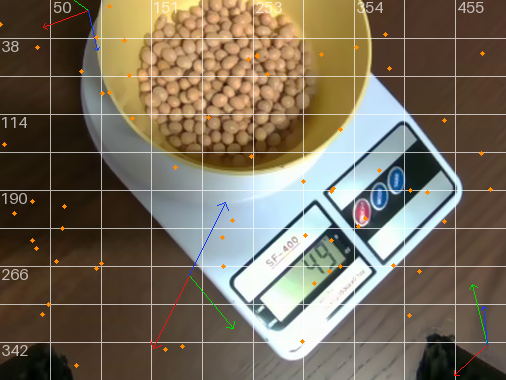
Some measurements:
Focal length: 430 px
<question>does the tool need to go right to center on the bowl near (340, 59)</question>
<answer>Yes</answer>
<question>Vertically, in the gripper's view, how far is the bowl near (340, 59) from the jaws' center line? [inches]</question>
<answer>2.0 inches up</answer>
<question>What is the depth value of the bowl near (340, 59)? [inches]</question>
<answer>Roughly 8.1 inches</answer>
